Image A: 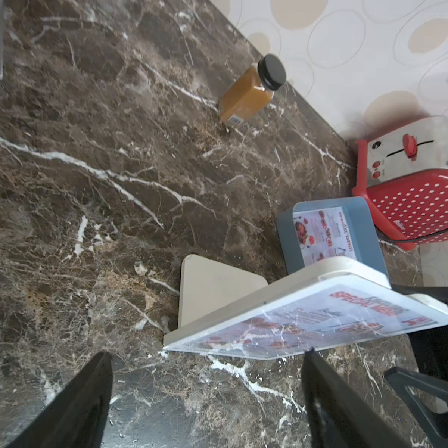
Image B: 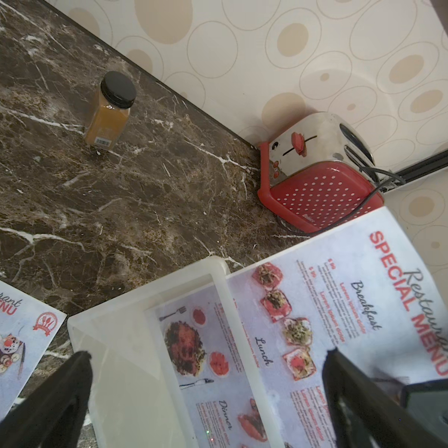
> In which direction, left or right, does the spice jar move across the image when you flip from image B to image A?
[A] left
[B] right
[B]
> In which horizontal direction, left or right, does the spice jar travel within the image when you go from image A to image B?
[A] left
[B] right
[A]
